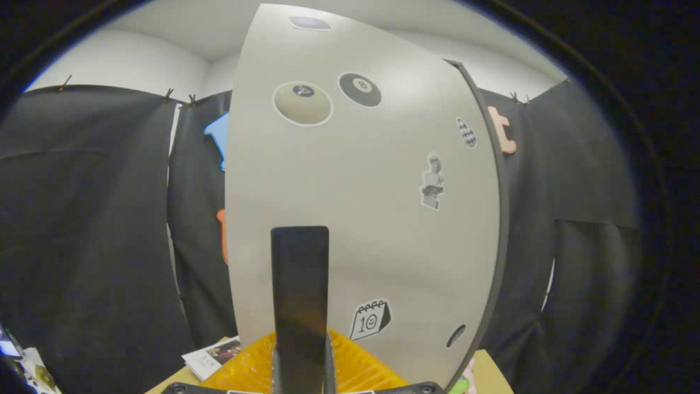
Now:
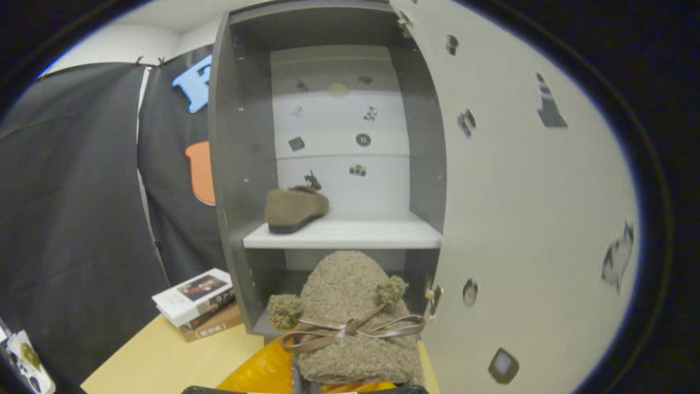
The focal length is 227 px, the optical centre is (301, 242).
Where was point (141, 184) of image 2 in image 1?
[170, 238]
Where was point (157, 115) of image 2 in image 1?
[187, 165]
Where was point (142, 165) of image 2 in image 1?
[171, 219]
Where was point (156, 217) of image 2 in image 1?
[183, 271]
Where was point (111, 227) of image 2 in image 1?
[138, 277]
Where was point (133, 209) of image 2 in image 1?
[160, 261]
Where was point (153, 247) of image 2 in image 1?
[178, 298]
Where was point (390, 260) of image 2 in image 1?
hidden
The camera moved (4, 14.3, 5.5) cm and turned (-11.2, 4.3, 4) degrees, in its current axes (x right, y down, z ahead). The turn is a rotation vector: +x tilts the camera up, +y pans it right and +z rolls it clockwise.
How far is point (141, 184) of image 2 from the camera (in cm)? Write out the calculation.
Same point in image 1: (170, 238)
Lens distortion: too large to triangulate
Estimated depth ~ 80.8 cm
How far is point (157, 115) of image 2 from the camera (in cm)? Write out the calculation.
Same point in image 1: (187, 165)
Lens distortion: too large to triangulate
Estimated depth ~ 70.6 cm
